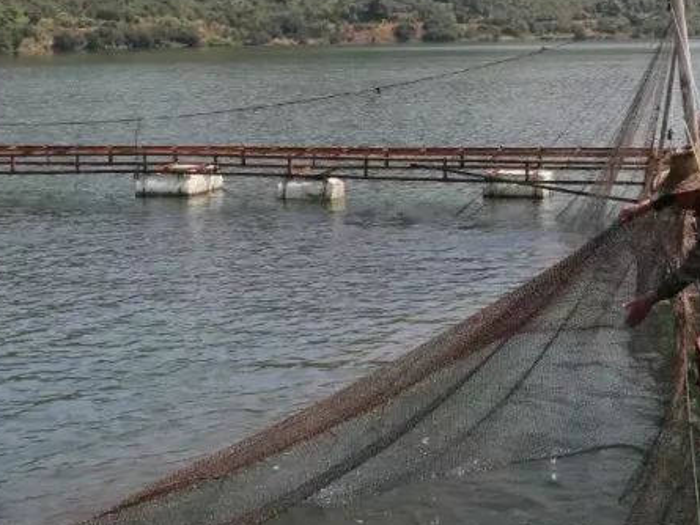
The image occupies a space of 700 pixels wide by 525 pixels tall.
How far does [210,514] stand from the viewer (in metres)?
8.39

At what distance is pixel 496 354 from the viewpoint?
9.41m

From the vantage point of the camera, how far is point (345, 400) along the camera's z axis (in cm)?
889

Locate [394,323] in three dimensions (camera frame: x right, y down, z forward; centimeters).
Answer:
(68, 91, 1818)

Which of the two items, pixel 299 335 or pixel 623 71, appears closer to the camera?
pixel 299 335

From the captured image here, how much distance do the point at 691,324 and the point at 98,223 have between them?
1952cm

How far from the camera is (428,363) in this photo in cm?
909

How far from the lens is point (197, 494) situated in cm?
837

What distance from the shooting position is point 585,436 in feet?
35.0

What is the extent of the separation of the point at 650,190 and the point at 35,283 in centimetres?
1315

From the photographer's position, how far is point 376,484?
30.0 feet

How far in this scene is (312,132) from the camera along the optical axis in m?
50.3

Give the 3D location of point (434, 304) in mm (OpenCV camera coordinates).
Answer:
(1386, 673, 19348)

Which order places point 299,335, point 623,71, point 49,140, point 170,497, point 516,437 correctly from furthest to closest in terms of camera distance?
point 623,71
point 49,140
point 299,335
point 516,437
point 170,497

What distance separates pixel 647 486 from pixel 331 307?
10880mm

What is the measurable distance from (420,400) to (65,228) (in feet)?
66.4

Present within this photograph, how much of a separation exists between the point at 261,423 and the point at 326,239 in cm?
1206

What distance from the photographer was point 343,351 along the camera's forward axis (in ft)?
54.6

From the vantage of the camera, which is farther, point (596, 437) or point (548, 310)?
point (596, 437)

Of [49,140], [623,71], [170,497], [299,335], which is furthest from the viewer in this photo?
[623,71]

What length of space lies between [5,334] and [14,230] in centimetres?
985

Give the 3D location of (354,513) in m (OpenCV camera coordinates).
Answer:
(0.07, 2.24, 11.00)
